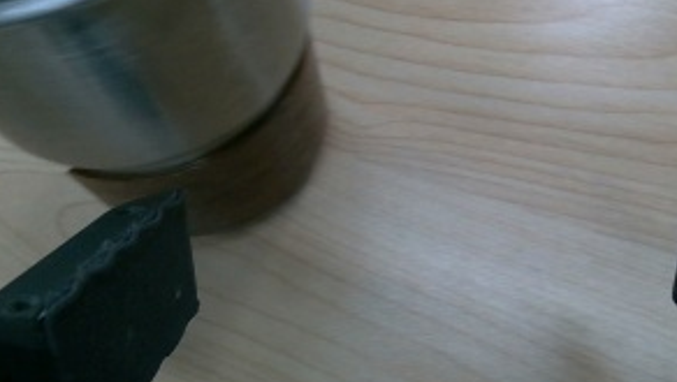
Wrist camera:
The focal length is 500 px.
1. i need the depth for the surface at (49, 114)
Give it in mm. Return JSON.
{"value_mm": 82}
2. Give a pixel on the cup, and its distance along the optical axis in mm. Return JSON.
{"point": [96, 26], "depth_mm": 67}
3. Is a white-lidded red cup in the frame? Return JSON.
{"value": false}
